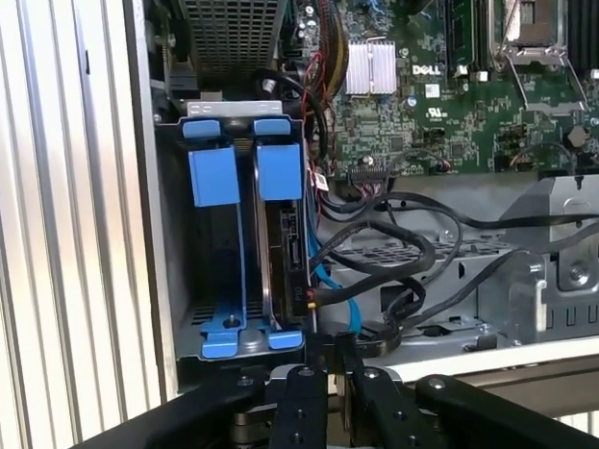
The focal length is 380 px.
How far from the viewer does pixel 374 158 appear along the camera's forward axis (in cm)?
33.3

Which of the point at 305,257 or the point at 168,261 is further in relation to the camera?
the point at 305,257

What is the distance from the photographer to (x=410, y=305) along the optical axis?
25.4 centimetres

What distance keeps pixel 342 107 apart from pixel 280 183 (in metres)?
0.170

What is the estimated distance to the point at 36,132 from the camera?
30.0 cm

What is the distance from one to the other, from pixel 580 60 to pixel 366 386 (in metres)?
0.407

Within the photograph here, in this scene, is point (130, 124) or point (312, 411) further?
point (130, 124)

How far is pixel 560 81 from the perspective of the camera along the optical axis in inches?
14.24

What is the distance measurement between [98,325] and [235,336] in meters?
0.187

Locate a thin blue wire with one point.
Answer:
(328, 284)

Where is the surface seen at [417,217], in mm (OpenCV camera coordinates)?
(110, -6, 356)

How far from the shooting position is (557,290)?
0.915 feet

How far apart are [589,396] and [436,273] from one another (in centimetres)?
10.6

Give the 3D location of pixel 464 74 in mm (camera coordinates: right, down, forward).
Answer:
(144, -130, 331)

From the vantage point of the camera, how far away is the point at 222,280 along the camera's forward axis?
12.37 inches

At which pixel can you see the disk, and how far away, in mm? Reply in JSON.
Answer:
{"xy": [286, 251], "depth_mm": 190}

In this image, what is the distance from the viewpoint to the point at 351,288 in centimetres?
18.2

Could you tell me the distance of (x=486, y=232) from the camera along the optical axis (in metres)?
0.342

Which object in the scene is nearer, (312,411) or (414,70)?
(312,411)
